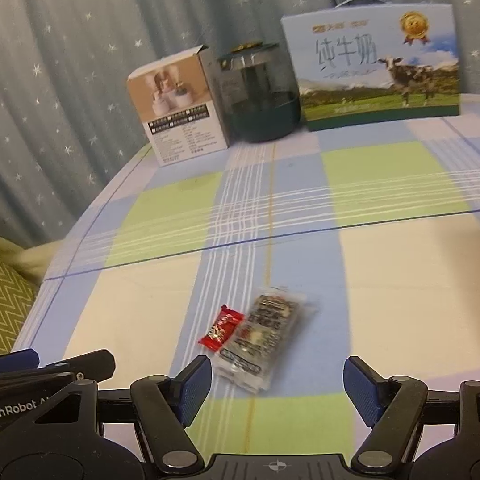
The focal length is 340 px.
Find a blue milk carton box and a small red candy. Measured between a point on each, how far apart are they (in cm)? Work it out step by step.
Blue milk carton box: pixel (370, 63), depth ~ 42.1 cm
Small red candy: pixel (227, 321), depth ~ 26.2 cm
Difference in the image plane ~ 41.3 cm
Depth difference = 42.1 - 26.2 = 15.9 cm
Straight-line distance = sqrt(difference in the image plane**2 + depth difference**2) = sqrt(41.3**2 + 15.9**2) = 44.3 cm
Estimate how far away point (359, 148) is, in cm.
43.9
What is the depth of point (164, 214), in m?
0.43
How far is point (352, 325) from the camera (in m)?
0.25
